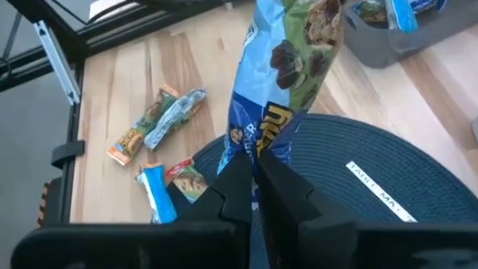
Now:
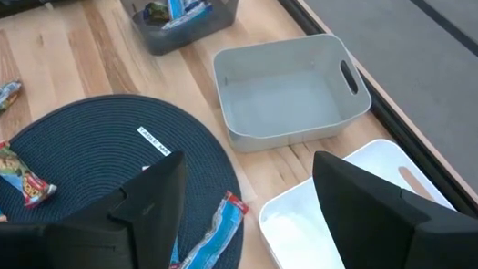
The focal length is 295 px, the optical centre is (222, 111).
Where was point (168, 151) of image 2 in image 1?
[397, 204]
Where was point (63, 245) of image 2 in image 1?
on the gripper
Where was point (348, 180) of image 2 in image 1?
on the gripper
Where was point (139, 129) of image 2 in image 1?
[349, 165]
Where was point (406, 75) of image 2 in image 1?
out of view
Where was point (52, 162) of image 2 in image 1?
hidden
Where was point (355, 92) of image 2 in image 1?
out of view
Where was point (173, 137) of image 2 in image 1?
[402, 183]
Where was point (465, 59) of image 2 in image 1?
out of view
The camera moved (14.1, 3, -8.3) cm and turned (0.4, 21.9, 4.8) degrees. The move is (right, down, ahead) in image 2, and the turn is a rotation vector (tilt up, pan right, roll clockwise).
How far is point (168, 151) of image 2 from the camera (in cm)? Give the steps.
Match in image 1: (397, 204)
Lens distortion: small
Without the rotation = (397, 204) rotated by (-0.4, -21.9, -4.8) degrees = (274, 185)
Shift in x = 274 − 168 = 106 px
Pixels from centre = 274 − 222 = 52 px
Depth = (focal length × move right − pixels from centre × move ahead) / shift = (295 × 14.1 − 52 × (-8.3)) / 106 = (4159.5 − (-431.6)) / 106 = 4591.1 / 106 = 43.3 cm
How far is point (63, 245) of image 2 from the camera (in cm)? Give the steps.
Match in image 1: it moves with the camera, so can't triangulate
Depth by eye ≈ 3.7 cm
